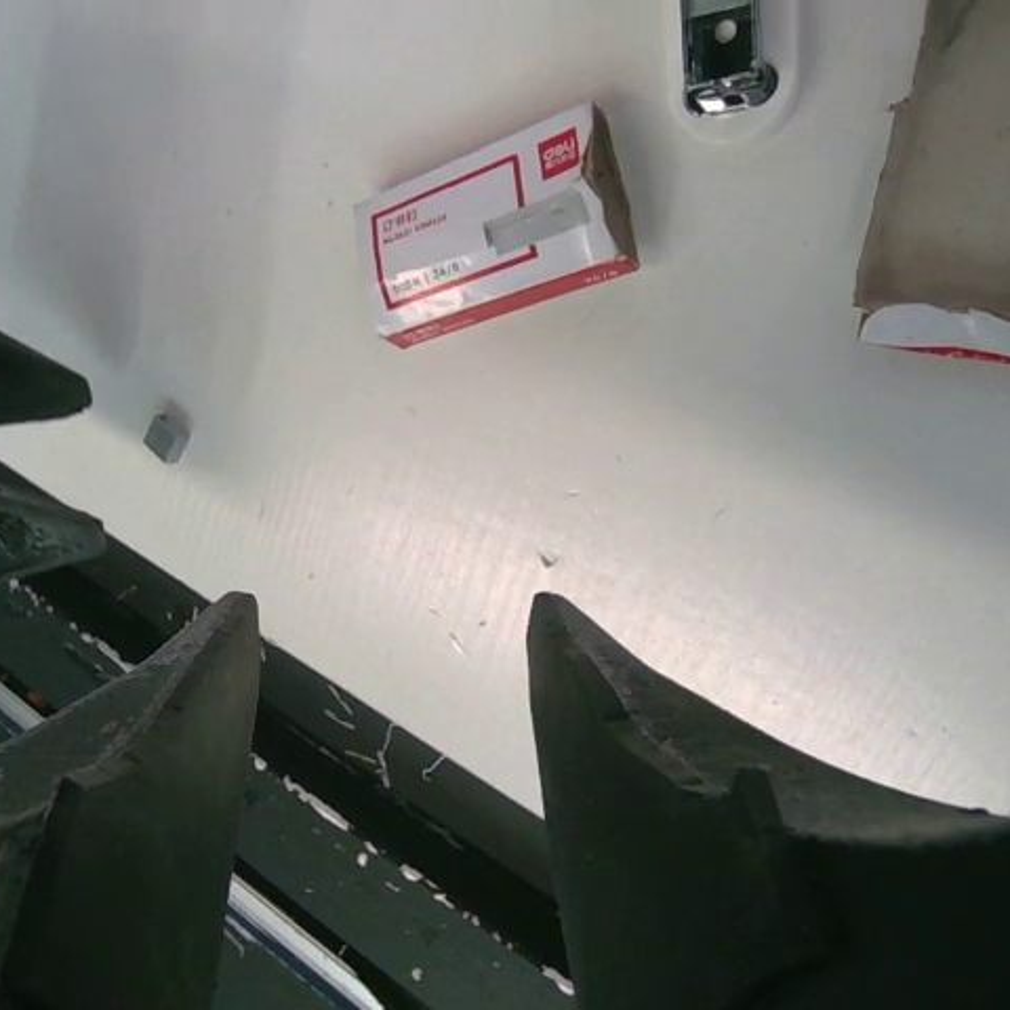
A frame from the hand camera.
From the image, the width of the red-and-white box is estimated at 3.9 centimetres.
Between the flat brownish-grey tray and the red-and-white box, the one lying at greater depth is the red-and-white box.
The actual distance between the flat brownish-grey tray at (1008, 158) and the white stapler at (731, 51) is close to 5.8 centimetres.
